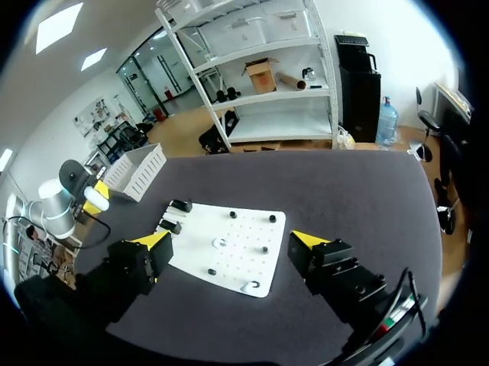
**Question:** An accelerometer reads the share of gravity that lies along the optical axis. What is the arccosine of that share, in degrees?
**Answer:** 45 degrees.

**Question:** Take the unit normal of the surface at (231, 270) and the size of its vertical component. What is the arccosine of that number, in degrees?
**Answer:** 0 degrees.

